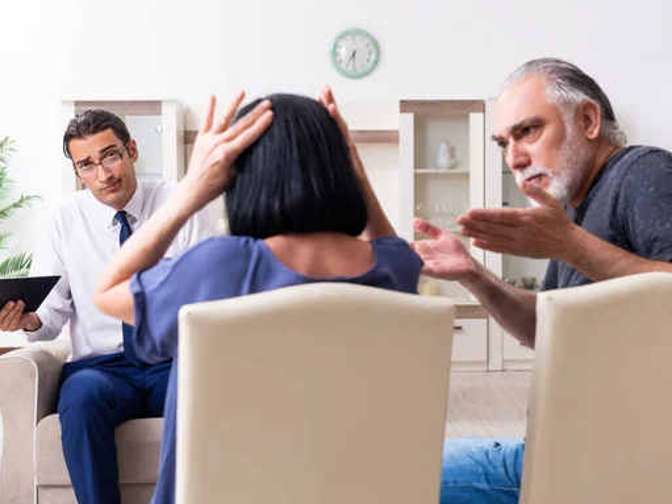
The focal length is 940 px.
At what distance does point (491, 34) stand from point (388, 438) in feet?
18.3

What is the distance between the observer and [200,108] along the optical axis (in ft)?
20.8

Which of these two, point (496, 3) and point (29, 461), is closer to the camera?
point (29, 461)

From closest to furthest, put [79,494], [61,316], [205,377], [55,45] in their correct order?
[205,377] < [79,494] < [61,316] < [55,45]

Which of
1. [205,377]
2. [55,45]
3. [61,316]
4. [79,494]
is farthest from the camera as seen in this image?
[55,45]

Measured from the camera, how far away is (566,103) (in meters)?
1.88

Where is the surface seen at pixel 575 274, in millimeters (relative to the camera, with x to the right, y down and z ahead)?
(478, 45, 1872)

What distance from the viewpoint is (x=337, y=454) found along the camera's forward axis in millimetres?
1242

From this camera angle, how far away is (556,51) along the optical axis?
21.3 feet

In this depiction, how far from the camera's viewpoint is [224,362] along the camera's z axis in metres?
1.19

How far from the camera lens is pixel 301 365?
1.20 m

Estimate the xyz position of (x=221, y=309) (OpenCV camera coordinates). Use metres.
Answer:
(-0.14, 0.07, 1.18)

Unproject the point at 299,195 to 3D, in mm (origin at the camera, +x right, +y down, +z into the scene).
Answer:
(-51, -79, 1310)

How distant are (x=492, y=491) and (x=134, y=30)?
5262 mm

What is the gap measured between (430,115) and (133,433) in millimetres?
4120

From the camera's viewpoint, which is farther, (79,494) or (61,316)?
(61,316)

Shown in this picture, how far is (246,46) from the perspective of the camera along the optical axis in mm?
6385

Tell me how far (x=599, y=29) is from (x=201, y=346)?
5.90 meters

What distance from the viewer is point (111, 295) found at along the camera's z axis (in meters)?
1.36

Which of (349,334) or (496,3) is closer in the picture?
(349,334)

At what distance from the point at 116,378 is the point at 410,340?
1.70 metres

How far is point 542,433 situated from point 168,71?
18.0 feet

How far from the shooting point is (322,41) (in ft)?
21.1
